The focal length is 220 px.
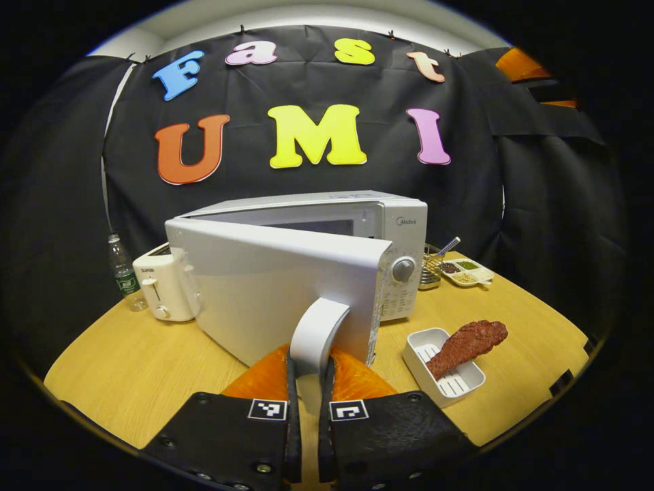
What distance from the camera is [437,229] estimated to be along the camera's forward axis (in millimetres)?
782

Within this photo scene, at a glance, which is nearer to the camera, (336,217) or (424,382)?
(424,382)

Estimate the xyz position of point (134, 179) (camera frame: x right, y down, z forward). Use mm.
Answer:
(-721, -293, 544)

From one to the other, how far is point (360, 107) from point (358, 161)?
0.267 m

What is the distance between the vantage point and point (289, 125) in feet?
2.192

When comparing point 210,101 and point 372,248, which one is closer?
point 372,248

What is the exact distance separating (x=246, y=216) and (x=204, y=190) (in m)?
0.498

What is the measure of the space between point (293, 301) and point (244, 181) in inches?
26.50

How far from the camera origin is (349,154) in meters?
0.727

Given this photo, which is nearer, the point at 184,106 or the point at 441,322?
the point at 441,322

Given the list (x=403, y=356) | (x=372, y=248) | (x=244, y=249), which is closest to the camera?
(x=372, y=248)

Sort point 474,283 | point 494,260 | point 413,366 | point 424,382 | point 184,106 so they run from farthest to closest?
point 494,260
point 184,106
point 474,283
point 413,366
point 424,382

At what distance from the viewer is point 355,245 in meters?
0.124

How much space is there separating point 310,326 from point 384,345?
27.2 cm

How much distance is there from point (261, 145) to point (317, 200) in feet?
1.701

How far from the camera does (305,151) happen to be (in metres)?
0.704

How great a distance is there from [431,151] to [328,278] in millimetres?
846

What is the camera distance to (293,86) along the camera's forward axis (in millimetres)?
619

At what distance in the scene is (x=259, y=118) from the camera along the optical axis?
639mm

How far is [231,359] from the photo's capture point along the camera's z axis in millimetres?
286

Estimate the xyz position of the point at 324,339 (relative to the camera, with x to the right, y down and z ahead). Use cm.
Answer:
(-0.1, 5.7, 10.6)

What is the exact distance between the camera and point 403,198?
34.0 centimetres

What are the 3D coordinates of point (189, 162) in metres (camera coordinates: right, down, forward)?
(-0.489, -0.342, 0.616)
